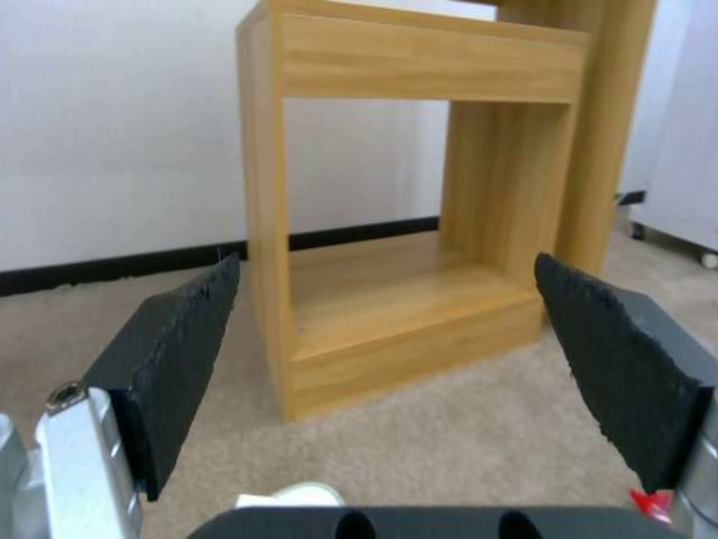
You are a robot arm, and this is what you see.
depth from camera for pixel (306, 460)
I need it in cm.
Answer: 54.2cm
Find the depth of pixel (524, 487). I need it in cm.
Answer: 51.0cm
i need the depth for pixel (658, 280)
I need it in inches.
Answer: 42.0in
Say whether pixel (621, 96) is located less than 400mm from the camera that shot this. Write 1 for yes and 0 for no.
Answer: 0
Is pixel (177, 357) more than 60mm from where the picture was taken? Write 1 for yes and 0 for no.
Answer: 1
